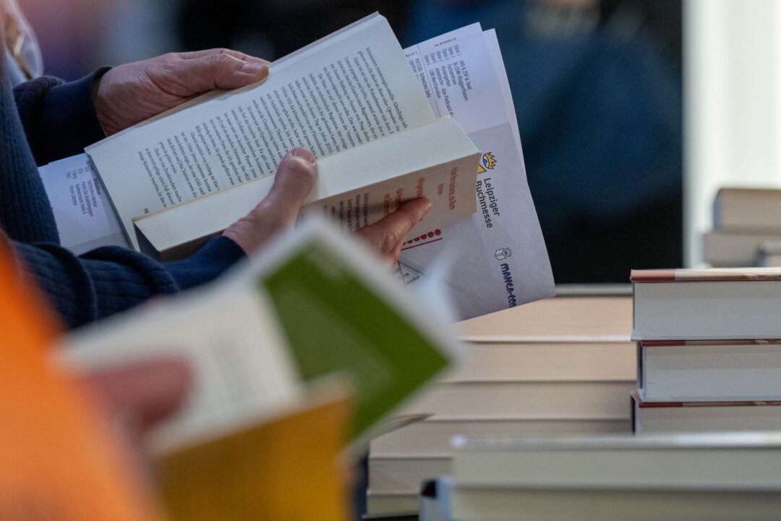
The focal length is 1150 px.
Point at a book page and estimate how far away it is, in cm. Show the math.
Pixel: (265, 124)
Opposite edges: (105, 184), (408, 67)
Span in pixels = √((408 − 105)² + (184 − 67)²) = 325 px
Real span ≈ 20.5 cm
Distance from the camera = focal length × real span ÷ span in pixels = 1150 × 20.5 ÷ 325 = 72.5 cm
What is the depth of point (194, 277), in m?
0.593
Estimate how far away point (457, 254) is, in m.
0.752
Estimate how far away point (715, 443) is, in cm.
53.1
